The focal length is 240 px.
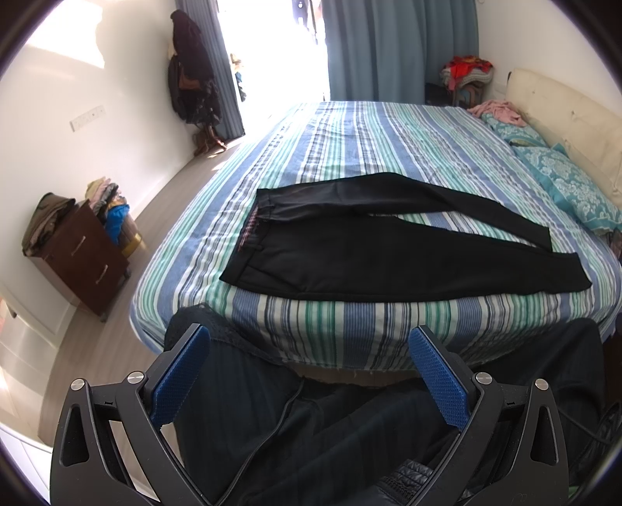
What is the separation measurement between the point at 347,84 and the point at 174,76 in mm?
1794

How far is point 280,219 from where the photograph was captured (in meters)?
0.528

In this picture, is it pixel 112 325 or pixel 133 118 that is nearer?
pixel 112 325

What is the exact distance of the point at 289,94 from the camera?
102.87 inches

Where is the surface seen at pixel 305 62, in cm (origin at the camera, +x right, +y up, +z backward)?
(-4.6, 242.9, -221.3)

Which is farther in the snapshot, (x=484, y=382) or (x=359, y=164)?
(x=359, y=164)

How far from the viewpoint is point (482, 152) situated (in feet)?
2.684

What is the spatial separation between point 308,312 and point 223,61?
9.689 ft

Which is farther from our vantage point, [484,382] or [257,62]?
[257,62]

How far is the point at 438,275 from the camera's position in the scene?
379mm

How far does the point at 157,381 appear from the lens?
0.206 feet

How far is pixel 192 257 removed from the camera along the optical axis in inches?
20.01

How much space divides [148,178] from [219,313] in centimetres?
203.7

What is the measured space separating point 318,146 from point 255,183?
35.5 cm

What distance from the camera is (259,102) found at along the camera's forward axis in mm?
2789

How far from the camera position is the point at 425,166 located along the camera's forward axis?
2.426 ft

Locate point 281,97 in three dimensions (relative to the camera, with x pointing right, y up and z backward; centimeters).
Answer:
(-37.4, 216.7, -267.9)

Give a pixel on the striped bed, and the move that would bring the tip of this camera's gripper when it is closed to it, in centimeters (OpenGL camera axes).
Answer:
(350, 140), offset (17.6, 54.5, -80.1)
